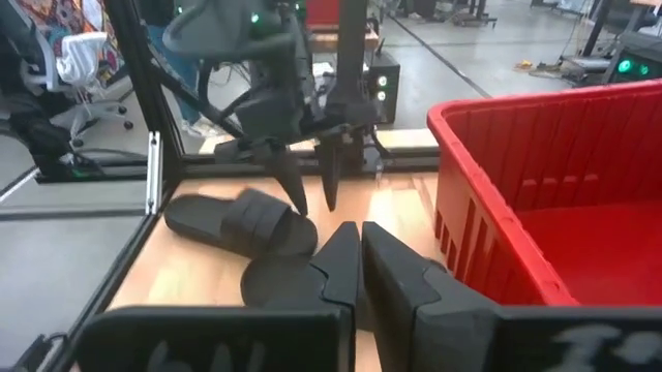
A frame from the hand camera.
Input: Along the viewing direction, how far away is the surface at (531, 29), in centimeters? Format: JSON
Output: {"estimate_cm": 503.3}
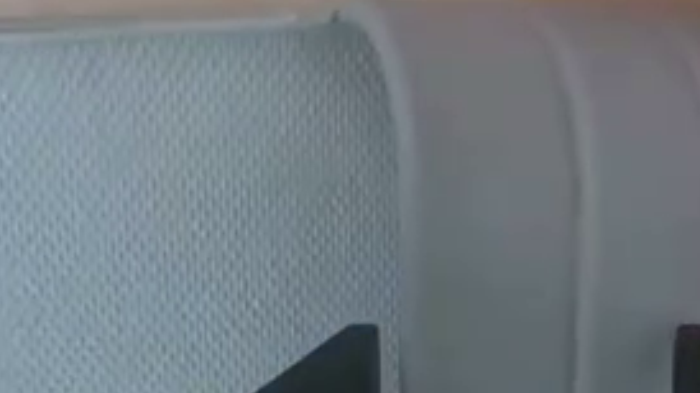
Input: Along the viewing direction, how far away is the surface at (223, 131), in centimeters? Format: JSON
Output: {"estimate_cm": 14.2}
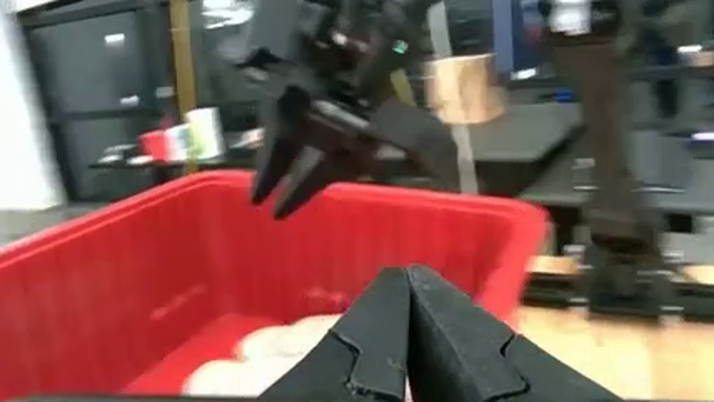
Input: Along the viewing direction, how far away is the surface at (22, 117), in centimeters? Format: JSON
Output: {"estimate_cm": 473.3}
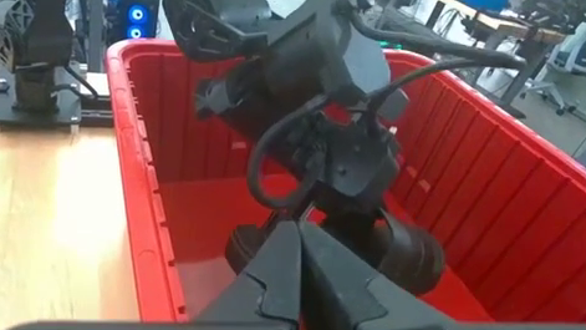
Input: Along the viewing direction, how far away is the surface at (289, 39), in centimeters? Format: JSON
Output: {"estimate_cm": 29.7}
